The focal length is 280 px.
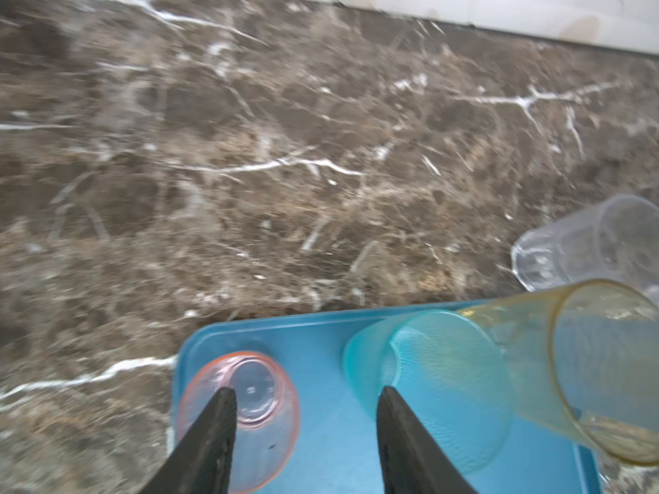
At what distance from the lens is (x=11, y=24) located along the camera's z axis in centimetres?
26.1

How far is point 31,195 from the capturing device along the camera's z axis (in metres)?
0.235

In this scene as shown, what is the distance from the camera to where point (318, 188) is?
0.971 ft

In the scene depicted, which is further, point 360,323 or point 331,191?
point 331,191

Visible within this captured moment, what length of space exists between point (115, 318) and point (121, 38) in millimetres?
278

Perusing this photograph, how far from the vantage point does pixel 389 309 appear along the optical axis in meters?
0.272

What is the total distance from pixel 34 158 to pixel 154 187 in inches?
4.48

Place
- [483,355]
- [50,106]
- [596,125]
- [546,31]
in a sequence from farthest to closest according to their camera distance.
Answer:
[546,31] > [596,125] > [50,106] > [483,355]

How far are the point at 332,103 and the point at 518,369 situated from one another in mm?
286

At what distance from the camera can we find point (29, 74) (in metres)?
0.255

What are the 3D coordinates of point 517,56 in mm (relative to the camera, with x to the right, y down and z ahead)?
(246, -236, 391)

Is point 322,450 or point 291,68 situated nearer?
point 322,450

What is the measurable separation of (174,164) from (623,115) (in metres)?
0.571

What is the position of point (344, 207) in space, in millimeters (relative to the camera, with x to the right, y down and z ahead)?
(14, -39, 298)

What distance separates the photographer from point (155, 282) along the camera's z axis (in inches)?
9.62

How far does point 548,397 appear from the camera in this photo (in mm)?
148

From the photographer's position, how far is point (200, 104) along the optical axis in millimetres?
286

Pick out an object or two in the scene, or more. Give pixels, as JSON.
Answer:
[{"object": "pink glass", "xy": [268, 436]}]
